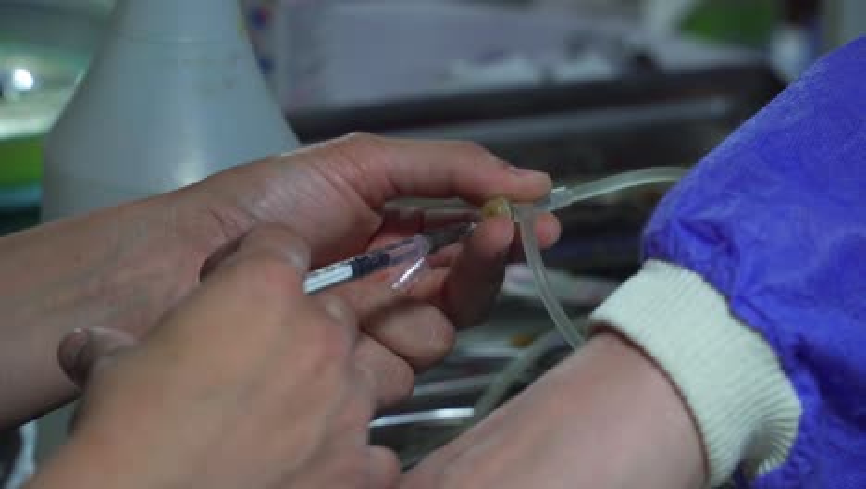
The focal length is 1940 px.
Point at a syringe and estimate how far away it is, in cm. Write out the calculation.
Pixel: (385, 258)
Opposite edges: (304, 286), (474, 226)
Span in the image = √((474 − 304)² + (286 − 226)²) = 180 px
Actual span ≈ 6.5 cm
Distance from the camera = focal length × actual span / span in the image = 1940 × 6.5 / 180 = 70.1 cm
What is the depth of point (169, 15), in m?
0.76
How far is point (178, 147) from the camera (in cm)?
75.2
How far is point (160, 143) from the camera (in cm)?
74.8
